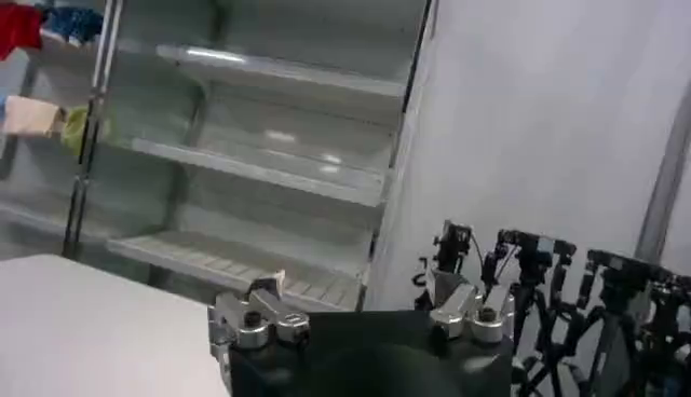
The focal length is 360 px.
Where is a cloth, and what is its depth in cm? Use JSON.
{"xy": [32, 115], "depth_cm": 128.9}
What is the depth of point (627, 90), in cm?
146.8
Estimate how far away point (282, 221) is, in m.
1.52
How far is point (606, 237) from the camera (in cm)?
151.3
